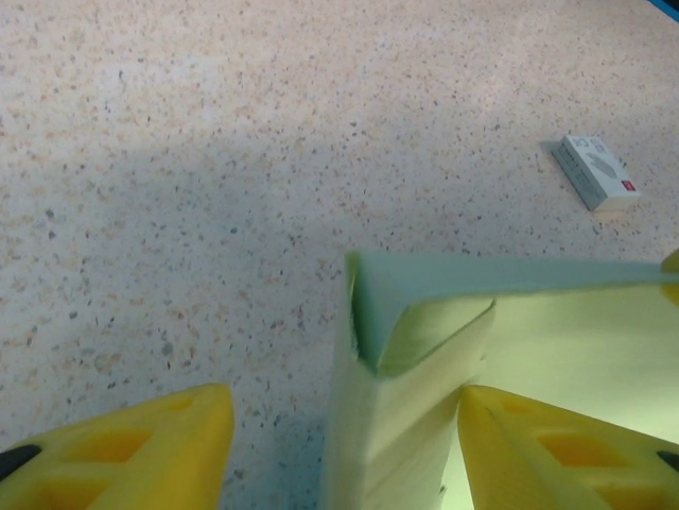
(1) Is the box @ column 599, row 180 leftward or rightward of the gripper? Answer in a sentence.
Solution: From the hand's current position, the box @ column 599, row 180 is to the right.
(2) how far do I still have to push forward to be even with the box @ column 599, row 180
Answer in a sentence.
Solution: Only counting the approach direction, the box @ column 599, row 180 is forward of the fingertip plane by 18.9cm.
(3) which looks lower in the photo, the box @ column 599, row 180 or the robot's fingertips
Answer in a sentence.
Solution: In the photo, the robot's fingertips appear lower than the box @ column 599, row 180.
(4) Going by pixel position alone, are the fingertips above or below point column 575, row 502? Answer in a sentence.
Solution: In the picture, the fingertips are above point column 575, row 502.
